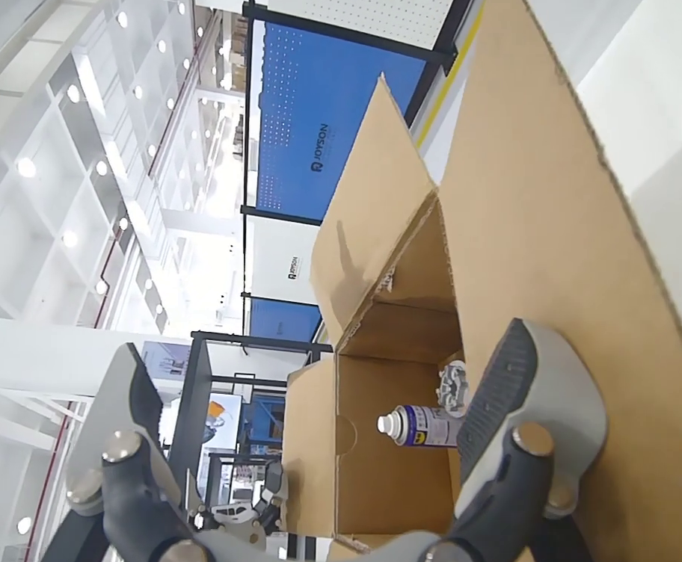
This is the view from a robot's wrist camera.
d(point (59, 370), point (532, 393)) (cm): 369.6
farther one between point (59, 370) and point (480, 496): point (59, 370)
point (532, 393) range from camera (cm): 7.7
camera depth of point (654, 225) (cm): 25.3
distance from camera to point (134, 514) (cm): 6.2
